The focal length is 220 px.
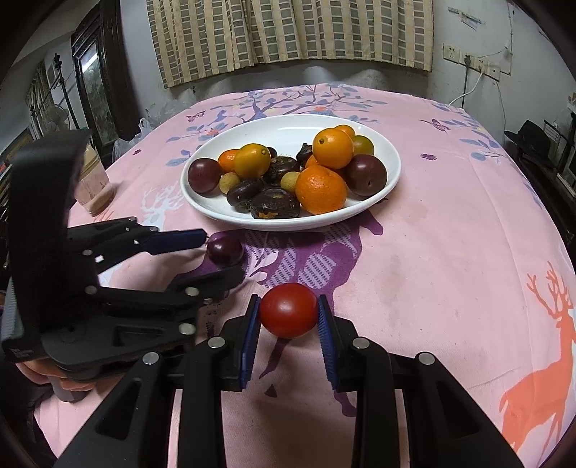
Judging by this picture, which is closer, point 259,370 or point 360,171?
point 259,370

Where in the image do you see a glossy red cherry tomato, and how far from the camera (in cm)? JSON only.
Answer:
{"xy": [289, 310], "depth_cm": 10.3}

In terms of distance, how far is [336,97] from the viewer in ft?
1.486

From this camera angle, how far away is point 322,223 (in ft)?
0.537

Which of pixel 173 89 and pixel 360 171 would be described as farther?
pixel 173 89

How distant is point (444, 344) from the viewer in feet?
0.374

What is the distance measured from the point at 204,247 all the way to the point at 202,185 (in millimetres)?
67

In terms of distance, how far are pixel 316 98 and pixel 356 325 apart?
0.525 m

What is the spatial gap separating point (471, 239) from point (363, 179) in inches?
4.90

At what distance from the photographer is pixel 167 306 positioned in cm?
10.2

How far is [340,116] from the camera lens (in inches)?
14.78

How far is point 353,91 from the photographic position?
490 millimetres

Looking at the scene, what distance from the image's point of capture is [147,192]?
28.4cm

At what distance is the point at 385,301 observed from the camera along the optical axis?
0.475 ft

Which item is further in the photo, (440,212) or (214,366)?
(440,212)

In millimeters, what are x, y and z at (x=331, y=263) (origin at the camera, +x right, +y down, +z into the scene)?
(32, 14, 170)

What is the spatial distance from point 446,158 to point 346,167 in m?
0.201

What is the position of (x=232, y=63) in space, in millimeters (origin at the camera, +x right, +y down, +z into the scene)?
(-261, -832, 739)
